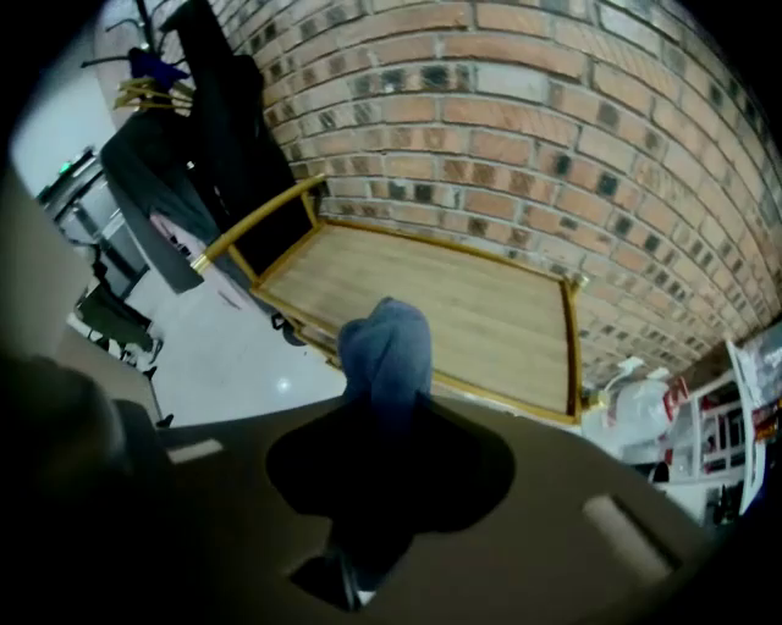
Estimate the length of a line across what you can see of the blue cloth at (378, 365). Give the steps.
Real size: about 5.5 cm
Edges: (342, 367), (430, 363)
Size in the image = sqrt((430 - 342)^2 + (367 - 363)^2) = 88 px
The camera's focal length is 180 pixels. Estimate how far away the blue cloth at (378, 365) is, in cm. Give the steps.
Distance = focal length * real size / size in the image = 180 * 5.5 / 88 = 11.2 cm
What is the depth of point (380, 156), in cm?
35.1
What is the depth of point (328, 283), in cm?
36.5
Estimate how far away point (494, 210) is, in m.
0.345
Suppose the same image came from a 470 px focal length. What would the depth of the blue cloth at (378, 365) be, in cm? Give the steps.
Distance = focal length * real size / size in the image = 470 * 5.5 / 88 = 29.4 cm
